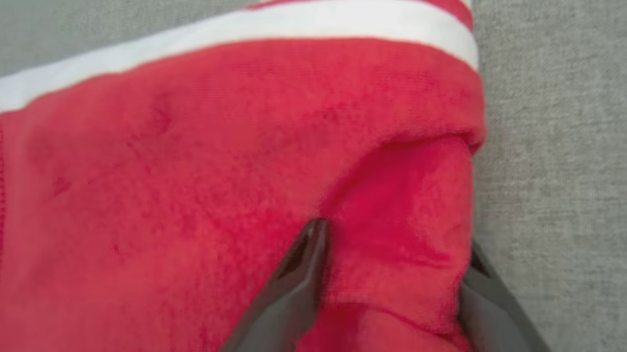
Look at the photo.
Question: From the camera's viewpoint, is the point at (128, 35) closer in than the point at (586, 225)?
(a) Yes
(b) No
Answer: b

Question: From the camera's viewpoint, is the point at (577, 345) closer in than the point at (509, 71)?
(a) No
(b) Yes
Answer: b

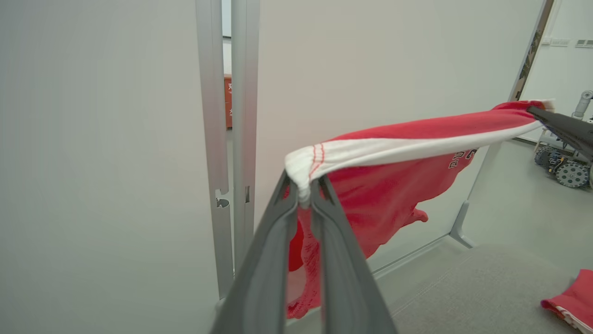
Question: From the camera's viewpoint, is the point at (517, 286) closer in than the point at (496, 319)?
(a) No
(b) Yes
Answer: a

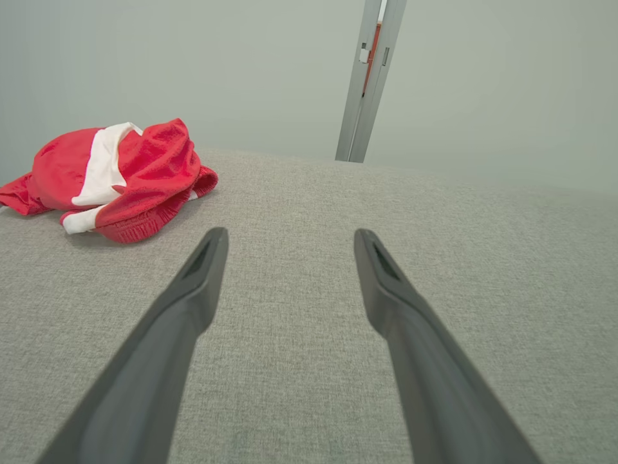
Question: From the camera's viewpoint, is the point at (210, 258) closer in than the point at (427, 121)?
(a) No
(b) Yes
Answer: b

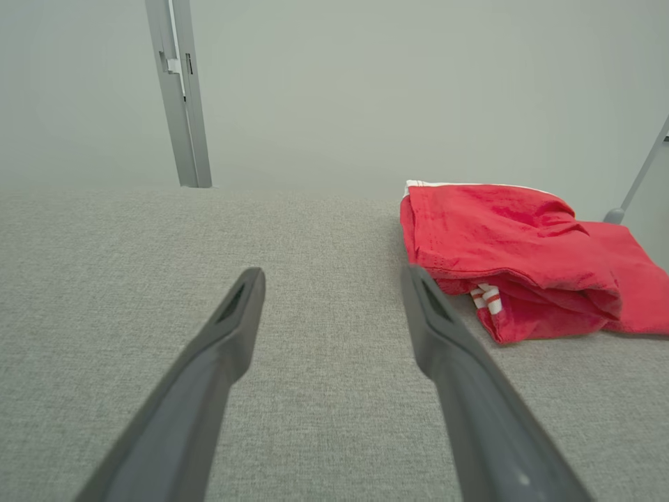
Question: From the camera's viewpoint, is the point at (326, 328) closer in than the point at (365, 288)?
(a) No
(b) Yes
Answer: b

